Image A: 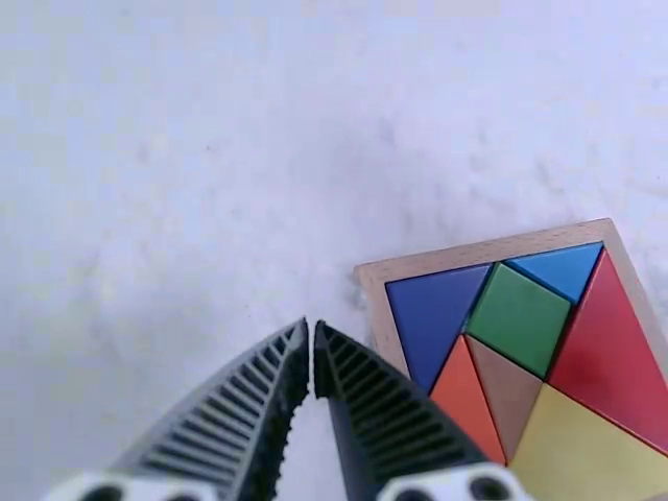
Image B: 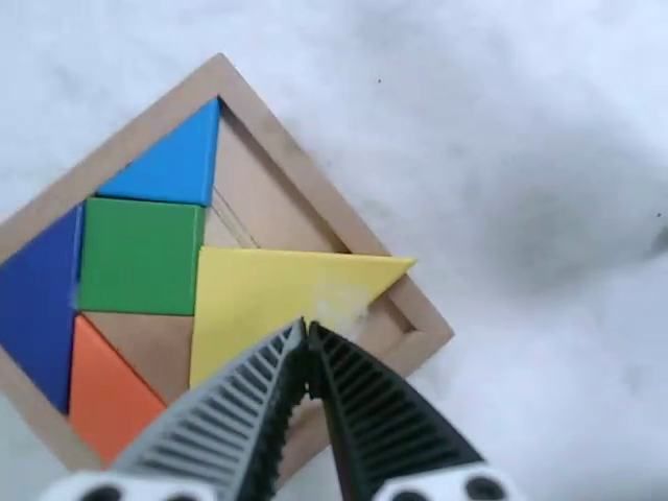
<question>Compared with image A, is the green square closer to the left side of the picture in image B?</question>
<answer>yes</answer>
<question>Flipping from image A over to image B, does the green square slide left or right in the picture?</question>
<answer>left</answer>
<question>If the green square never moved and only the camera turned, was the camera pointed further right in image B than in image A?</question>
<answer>yes</answer>
